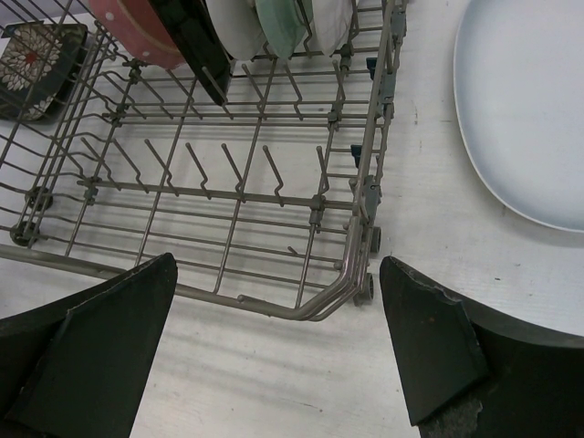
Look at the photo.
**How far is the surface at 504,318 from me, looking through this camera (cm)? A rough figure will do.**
9 cm

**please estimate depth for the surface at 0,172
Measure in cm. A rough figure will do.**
58 cm

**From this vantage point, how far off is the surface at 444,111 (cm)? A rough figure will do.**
39 cm

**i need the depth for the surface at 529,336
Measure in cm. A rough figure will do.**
7 cm

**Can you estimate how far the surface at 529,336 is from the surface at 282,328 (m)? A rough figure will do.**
0.31 m

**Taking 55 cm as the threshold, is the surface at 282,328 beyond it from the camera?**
Nope

